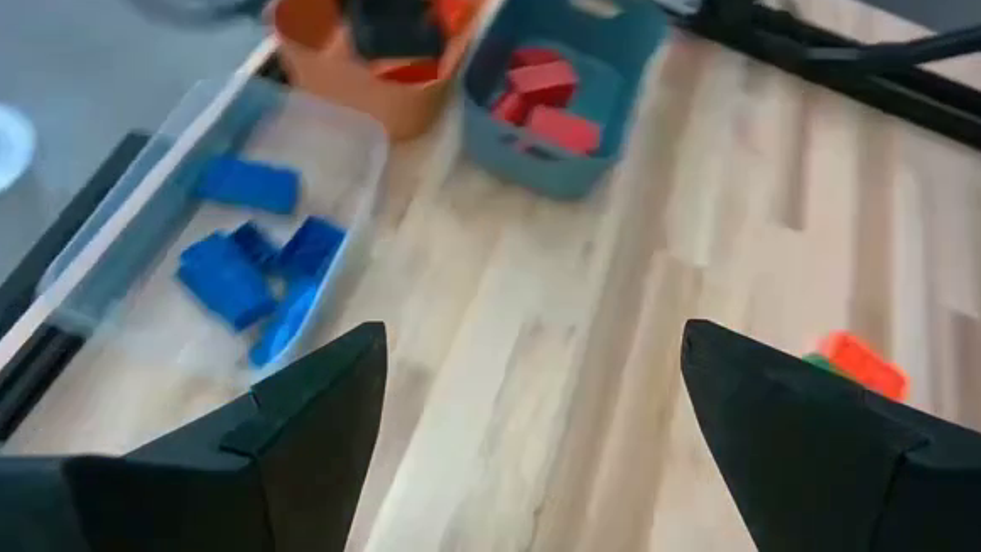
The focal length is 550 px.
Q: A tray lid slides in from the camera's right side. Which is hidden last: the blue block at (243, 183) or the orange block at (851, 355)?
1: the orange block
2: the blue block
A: 2
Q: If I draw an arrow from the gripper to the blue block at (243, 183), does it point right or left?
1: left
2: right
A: 1
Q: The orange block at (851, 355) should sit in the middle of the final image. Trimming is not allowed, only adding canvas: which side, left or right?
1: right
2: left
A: 1
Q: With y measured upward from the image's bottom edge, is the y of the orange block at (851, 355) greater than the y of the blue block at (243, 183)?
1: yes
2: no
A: 2
